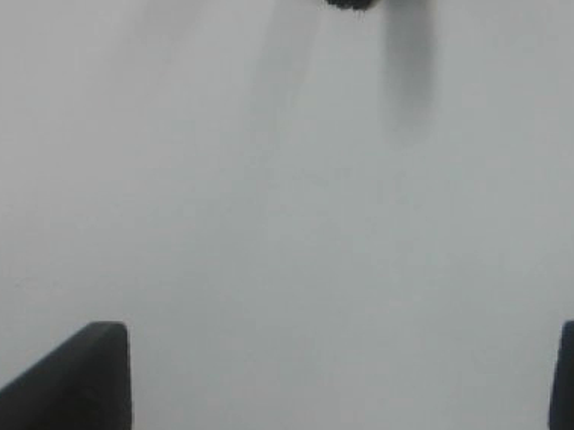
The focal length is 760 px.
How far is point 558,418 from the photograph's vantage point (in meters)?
0.117

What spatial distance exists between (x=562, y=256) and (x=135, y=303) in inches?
8.63

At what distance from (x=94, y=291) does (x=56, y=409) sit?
1.028ft

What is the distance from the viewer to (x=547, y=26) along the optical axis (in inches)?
19.16

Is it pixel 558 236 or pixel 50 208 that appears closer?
pixel 558 236

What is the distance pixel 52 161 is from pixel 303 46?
17.3 centimetres

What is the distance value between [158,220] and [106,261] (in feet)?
0.113

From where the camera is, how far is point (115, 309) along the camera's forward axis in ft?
1.285

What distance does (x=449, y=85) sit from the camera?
463mm

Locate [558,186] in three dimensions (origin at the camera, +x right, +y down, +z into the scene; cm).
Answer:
(14.9, -1.5, 40.9)

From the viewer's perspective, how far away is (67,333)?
387 mm

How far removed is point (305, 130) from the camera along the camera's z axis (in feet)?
1.479

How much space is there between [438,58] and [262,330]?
0.713 ft

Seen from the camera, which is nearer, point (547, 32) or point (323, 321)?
point (323, 321)

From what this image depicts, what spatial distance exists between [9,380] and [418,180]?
0.230 meters

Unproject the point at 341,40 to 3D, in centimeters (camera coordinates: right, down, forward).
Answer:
(3.6, -11.6, 49.6)

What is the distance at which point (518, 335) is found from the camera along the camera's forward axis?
14.21 inches

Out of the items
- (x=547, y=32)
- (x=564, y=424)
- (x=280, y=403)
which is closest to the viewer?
(x=564, y=424)

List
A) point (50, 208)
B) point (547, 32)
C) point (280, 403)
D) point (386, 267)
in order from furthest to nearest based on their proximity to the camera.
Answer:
point (547, 32), point (50, 208), point (386, 267), point (280, 403)

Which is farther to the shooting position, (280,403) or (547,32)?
(547,32)

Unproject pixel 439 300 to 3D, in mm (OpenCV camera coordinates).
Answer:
(76, 43, 376)

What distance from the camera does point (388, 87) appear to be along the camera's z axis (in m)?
0.467

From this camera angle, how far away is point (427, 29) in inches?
19.54
